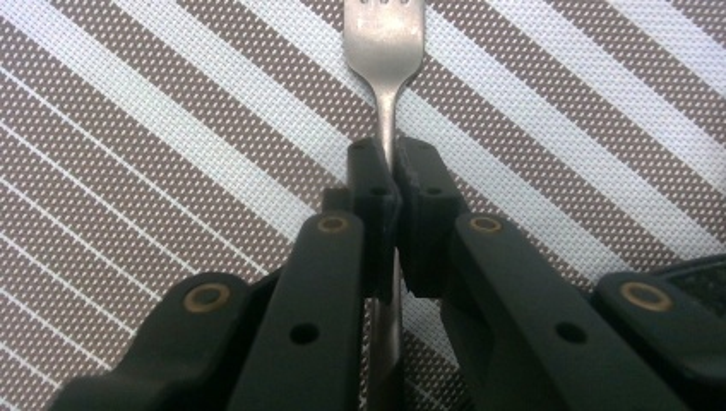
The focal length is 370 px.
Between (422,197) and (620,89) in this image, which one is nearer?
(422,197)

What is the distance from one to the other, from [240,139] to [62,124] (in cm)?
5.2

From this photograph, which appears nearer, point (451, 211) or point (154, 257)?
point (451, 211)

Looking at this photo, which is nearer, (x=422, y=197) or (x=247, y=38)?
(x=422, y=197)

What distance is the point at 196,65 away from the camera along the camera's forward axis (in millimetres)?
107

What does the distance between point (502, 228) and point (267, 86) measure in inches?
2.97

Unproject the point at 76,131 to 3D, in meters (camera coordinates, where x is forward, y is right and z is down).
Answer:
(0.107, -0.083, -0.022)

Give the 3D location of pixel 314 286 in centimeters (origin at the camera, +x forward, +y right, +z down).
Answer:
(6.2, -0.8, 1.3)

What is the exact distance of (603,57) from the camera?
0.11 meters

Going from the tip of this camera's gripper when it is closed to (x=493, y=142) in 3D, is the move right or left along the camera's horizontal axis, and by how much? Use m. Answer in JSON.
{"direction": "right", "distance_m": 0.034}

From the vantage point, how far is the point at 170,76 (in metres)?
0.11

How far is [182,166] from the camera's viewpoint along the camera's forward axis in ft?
0.35

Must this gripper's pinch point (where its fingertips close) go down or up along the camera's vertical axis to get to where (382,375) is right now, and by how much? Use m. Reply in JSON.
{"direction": "down", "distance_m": 0.048}

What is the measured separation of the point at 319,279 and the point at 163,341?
25mm

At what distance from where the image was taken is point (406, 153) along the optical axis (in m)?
0.10

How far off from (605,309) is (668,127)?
81 millimetres

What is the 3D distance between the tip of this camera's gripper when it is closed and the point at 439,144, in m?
0.02

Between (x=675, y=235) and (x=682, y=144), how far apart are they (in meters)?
0.03

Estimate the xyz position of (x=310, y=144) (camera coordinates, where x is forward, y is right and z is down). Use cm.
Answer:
(10.8, -1.5, -1.8)

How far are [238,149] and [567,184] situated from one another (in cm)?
9.7

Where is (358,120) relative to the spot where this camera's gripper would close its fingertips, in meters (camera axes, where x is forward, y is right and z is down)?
(0.001, -0.006, -0.020)

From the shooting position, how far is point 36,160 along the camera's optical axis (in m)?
0.11

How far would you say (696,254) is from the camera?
0.11 meters

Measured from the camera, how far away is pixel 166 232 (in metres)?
0.11

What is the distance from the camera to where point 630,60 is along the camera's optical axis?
0.11 metres
